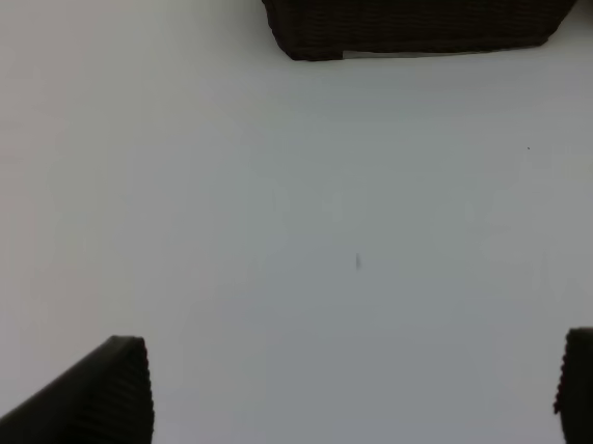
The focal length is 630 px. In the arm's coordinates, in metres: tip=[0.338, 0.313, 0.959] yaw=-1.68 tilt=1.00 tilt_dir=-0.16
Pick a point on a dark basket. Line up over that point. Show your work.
Dark basket: pixel (415, 8)
Spot straight below the gripper: below the picture
Error right in the picture ≈ 0.077 m
Error up in the picture ≈ 0.360 m
Picture right, in the arm's axes = (cos(yaw), sin(yaw)) = (cos(-1.68), sin(-1.68)) = (-0.109, -0.994)
Picture up, in the arm's axes = (-sin(yaw), cos(yaw)) = (0.994, -0.109)
Move = error right × picture right + error up × picture up = 0.077 × (-0.109, -0.994) + 0.360 × (0.994, -0.109) = (0.349, -0.116) m
Target = tip + move = (0.338, 0.313) + (0.349, -0.116) = (0.687, 0.197) m
Length of the move = √(0.349² + (-0.116)²) = 0.368 m
Lined up before moving (within 0.02 m)? 0.368 ≥ 0.02, so no
